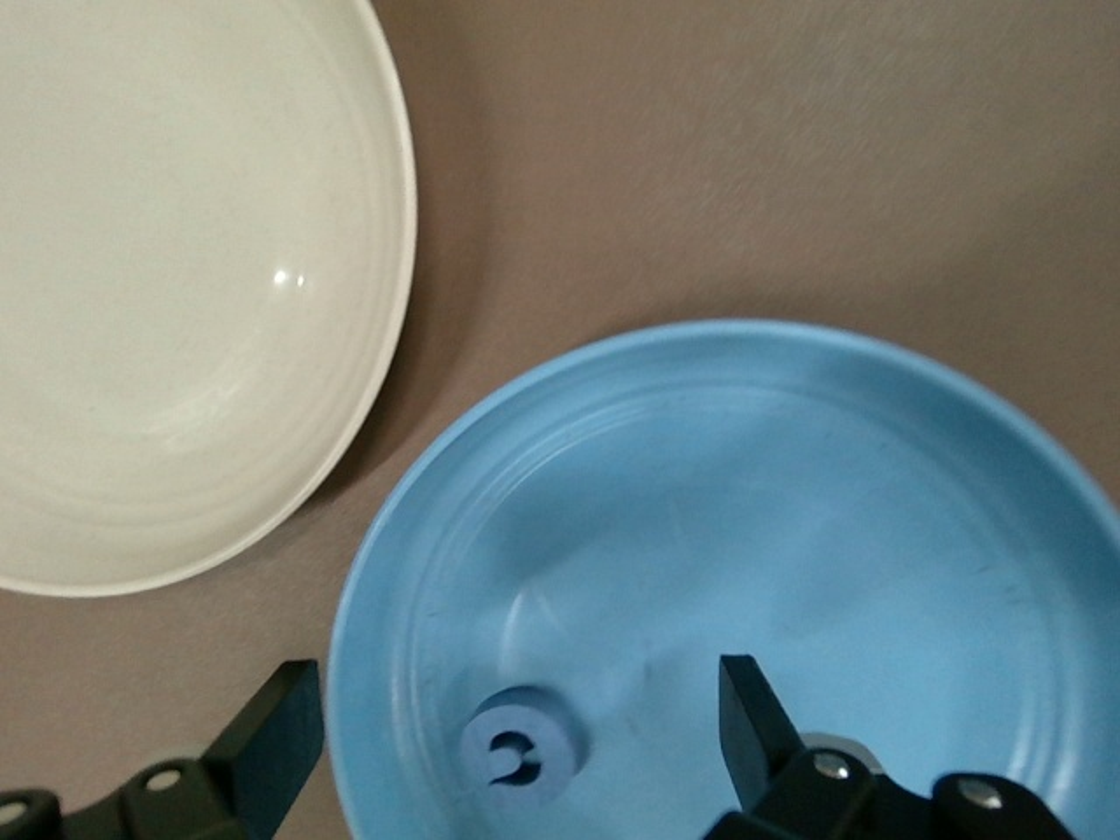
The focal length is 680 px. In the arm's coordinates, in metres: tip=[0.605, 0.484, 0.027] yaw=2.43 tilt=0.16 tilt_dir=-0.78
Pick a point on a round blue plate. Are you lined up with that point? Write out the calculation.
Round blue plate: pixel (798, 497)
Going straight down, the gripper lands at: (537, 630)
Gap right in the picture ~ 0.069 m
Gap up in the picture ~ 0.038 m
Picture right, in the arm's axes = (cos(yaw), sin(yaw)) = (cos(2.43), sin(2.43)) = (-0.757, 0.653)
Picture up, in the arm's axes = (-sin(yaw), cos(yaw)) = (-0.653, -0.757)
Move = gap right * picture right + gap up * picture up = 0.069 * (-0.757, 0.653) + 0.038 * (-0.653, -0.757) = (-0.077, 0.016) m
Target = tip + move = (0.605, 0.484) + (-0.077, 0.016) = (0.528, 0.500) m
Length of the move = sqrt((-0.077)**2 + 0.016**2) = 0.079 m
Lined up (within 0.02 m)? 0.079 >= 0.02, so no
